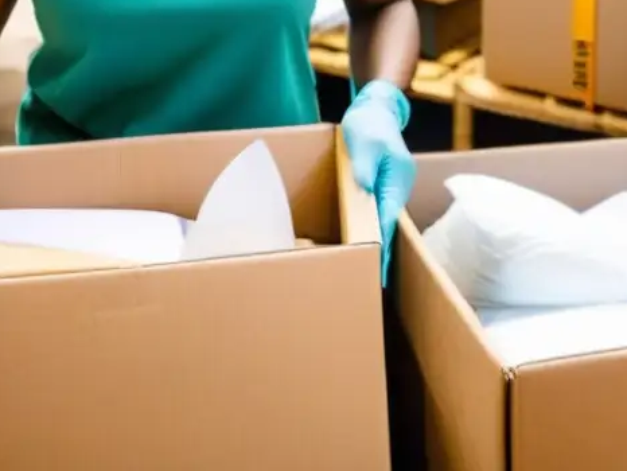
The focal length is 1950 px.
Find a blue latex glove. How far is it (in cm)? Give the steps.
Location: (381, 151)
Opposite edges: (373, 80), (385, 284)
Size in the image = √((385 - 373)² + (284 - 80)²) = 204 px
Actual size ≈ 18.2 cm
Depth = focal length × actual size / size in the image = 1950 × 18.2 / 204 = 174.0 cm
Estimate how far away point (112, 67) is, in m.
1.963
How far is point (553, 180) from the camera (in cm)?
180.2
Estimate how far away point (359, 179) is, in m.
1.668
